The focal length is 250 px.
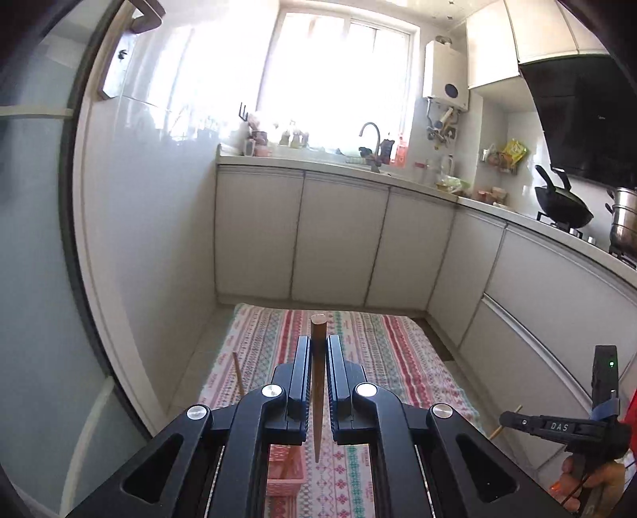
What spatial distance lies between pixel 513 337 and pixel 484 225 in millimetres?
517

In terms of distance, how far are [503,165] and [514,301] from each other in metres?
1.069

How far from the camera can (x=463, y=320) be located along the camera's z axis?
104.0cm

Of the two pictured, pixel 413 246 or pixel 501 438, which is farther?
pixel 413 246

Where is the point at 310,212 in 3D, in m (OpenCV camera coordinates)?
(-0.043, -0.310, 1.103)

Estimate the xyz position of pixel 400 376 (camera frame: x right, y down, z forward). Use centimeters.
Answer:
(20.2, 24.1, 55.9)

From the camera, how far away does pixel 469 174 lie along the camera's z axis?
52.22 inches

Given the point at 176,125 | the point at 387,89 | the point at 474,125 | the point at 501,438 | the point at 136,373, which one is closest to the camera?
the point at 136,373

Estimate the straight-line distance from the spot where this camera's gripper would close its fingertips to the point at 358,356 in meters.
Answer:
0.525

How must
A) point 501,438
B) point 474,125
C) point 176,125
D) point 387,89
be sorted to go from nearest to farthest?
point 176,125 → point 501,438 → point 474,125 → point 387,89

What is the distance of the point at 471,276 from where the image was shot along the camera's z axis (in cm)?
100.4

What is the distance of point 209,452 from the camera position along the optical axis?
0.060 meters

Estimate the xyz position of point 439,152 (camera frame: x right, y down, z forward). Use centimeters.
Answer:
(88.2, -94.7, 148.4)

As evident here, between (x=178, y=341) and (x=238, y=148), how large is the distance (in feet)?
3.594

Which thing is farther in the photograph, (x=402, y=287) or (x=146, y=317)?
(x=402, y=287)

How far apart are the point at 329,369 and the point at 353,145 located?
60.76 inches

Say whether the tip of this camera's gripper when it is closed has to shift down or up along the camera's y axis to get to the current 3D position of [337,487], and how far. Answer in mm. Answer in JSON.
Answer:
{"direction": "down", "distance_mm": 301}

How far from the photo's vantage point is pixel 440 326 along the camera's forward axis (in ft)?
4.081

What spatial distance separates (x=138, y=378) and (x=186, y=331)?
570 mm

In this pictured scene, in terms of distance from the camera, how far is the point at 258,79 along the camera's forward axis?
1.263 metres

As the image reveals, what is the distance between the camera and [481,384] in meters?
0.839

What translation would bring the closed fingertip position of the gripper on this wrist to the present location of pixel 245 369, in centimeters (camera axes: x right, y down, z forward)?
(-16.8, 16.8, 38.1)

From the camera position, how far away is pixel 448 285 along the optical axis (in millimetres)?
1195

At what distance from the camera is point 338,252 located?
119.6cm

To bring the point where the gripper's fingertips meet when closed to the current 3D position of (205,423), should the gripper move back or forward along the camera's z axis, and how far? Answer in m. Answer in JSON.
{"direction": "back", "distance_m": 0.067}

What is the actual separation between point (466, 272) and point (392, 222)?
0.448 metres

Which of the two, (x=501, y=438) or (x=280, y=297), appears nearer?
(x=501, y=438)
